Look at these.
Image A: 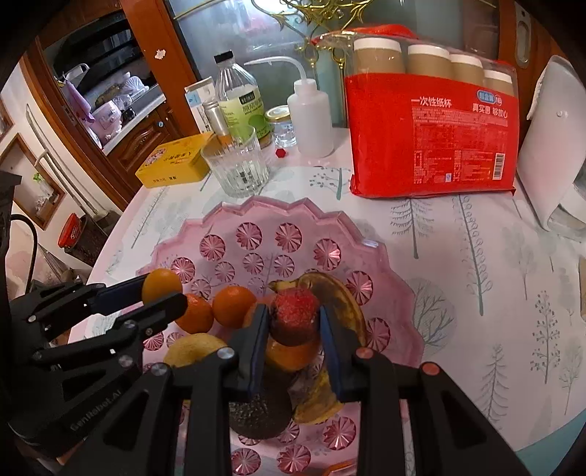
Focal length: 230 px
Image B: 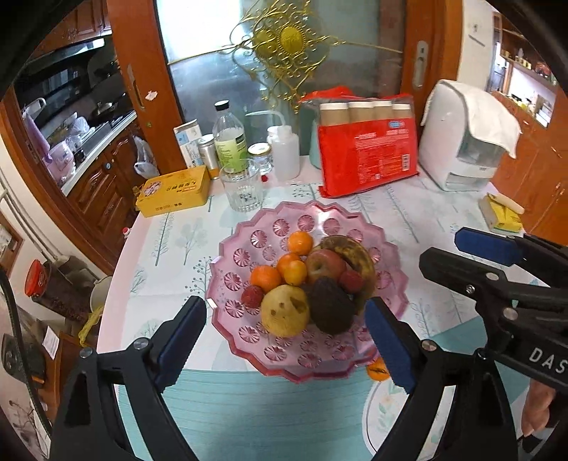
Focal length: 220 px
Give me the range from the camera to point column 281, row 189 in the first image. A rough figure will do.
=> The z-distance from the camera to point column 281, row 189 in the first image is 13 inches.
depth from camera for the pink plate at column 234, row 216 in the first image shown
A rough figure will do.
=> The distance from the camera to the pink plate at column 234, row 216 in the first image shown comes out to 9 inches.
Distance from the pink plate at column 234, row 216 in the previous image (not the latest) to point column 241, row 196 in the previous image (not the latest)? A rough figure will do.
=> The Euclidean distance from point column 241, row 196 in the previous image (not the latest) to the pink plate at column 234, row 216 in the previous image (not the latest) measures 4 inches.
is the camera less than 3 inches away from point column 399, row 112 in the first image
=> No
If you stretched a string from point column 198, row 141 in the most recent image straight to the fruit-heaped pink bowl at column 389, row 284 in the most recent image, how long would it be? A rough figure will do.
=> Point column 198, row 141 in the most recent image and the fruit-heaped pink bowl at column 389, row 284 in the most recent image sit about 20 inches from each other.
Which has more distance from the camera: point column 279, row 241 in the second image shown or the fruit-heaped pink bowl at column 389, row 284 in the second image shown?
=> Of the fruit-heaped pink bowl at column 389, row 284 in the second image shown and point column 279, row 241 in the second image shown, the camera is farther from point column 279, row 241 in the second image shown.
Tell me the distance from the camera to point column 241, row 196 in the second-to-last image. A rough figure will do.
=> Seen from the camera, point column 241, row 196 in the second-to-last image lies at a depth of 13 inches.
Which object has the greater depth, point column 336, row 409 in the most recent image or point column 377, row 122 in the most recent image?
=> Comparing how far point column 336, row 409 in the most recent image and point column 377, row 122 in the most recent image are from the camera, the farther is point column 377, row 122 in the most recent image.
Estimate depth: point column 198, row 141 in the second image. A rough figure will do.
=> In camera coordinates, point column 198, row 141 in the second image has a depth of 18 inches.
